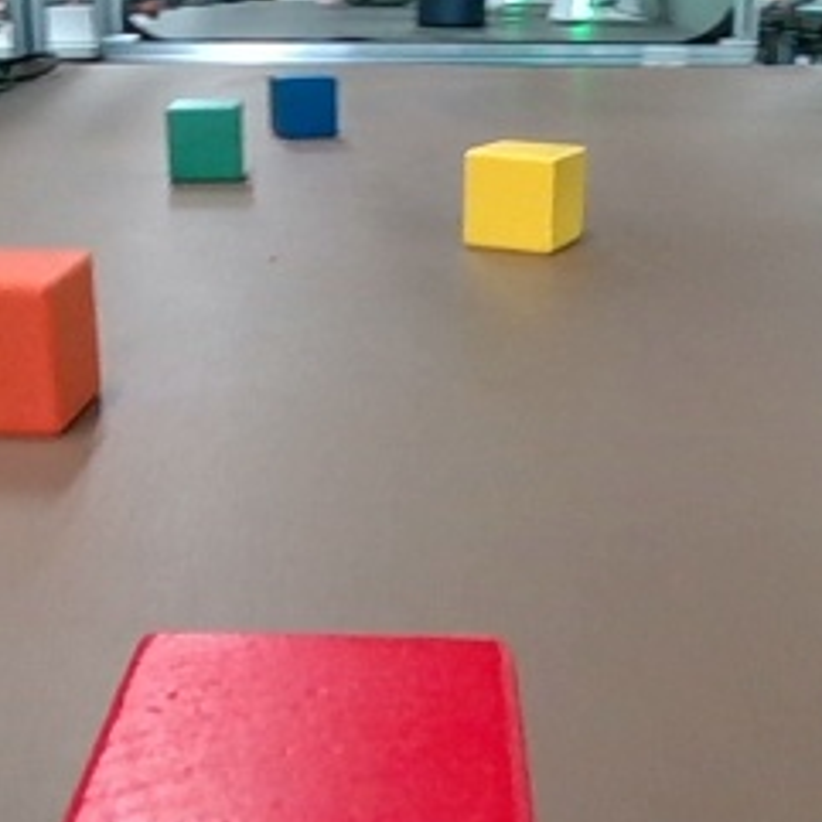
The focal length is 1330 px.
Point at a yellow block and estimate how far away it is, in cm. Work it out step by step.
Pixel: (523, 185)
Edges: (465, 196), (584, 196)
Size in pixels = 584 - 465 = 119 px
Real size ~ 6.1 cm
Depth = focal length * real size / size in pixels = 1330 * 6.1 / 119 = 68.2 cm
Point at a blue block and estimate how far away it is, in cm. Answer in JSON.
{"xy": [301, 100], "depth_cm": 109.9}
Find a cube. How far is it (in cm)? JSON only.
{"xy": [1, 346], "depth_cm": 40.2}
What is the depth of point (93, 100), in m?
1.384
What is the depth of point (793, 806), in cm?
23.4
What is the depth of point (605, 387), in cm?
46.4
